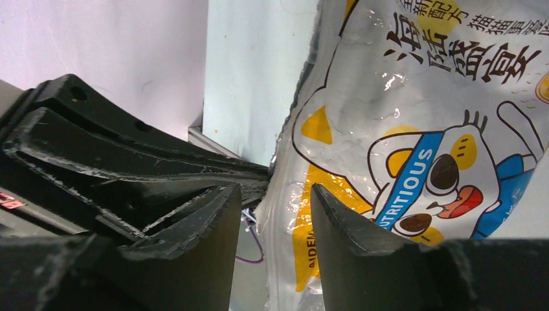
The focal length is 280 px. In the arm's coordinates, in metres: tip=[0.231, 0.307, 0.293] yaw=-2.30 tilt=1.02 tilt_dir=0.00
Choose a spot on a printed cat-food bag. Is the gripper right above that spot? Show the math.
Printed cat-food bag: at (416, 132)
Where the gripper would land: (311, 178)
Offset right in the picture ≈ 0.045 m
Offset up in the picture ≈ 0.029 m
Picture right, in the arm's axes = (cos(yaw), sin(yaw)) = (cos(-2.30), sin(-2.30)) = (-0.666, -0.746)
Picture up, in the arm's axes = (-sin(yaw), cos(yaw)) = (0.746, -0.666)
Move = offset right * picture right + offset up * picture up = 0.045 * (-0.666, -0.746) + 0.029 * (0.746, -0.666) = (-0.008, -0.053) m
New position = tip + move = (0.231, 0.307) + (-0.008, -0.053) = (0.223, 0.254) m
Length of the move = sqrt((-0.008)^2 + (-0.053)^2) = 0.054 m
Lined up (within 0.02 m)? 0.054 >= 0.02, so no
